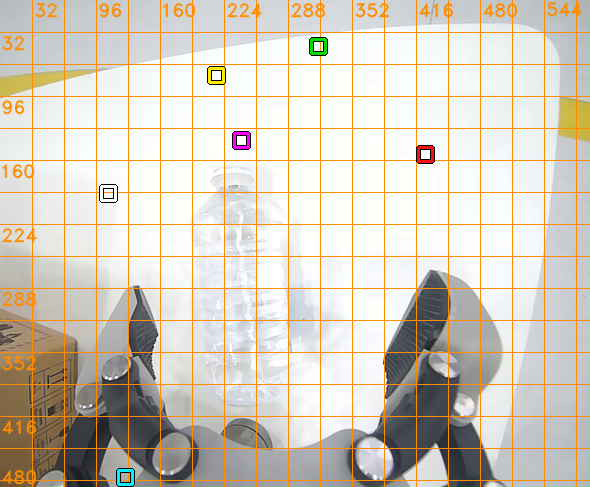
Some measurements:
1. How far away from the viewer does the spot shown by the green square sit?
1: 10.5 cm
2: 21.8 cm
2
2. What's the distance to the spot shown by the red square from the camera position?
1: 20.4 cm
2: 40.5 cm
1
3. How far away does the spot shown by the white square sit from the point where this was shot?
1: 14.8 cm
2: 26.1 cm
2
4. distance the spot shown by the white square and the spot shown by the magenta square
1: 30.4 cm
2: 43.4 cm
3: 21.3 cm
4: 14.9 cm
4
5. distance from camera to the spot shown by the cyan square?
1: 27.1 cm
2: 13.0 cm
1
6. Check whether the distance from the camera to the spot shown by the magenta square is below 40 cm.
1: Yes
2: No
1
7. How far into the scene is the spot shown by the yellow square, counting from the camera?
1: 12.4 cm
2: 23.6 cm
2
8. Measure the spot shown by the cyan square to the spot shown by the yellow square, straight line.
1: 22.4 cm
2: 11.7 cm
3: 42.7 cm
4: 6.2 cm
3
